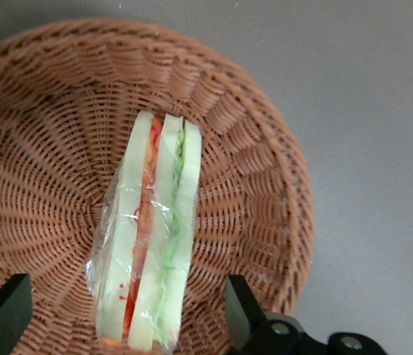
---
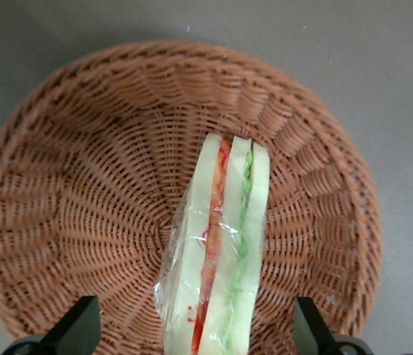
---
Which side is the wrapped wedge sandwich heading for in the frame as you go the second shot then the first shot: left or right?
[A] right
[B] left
[B]
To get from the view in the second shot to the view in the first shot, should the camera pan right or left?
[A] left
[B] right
[B]
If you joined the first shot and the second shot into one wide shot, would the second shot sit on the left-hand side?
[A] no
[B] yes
[B]
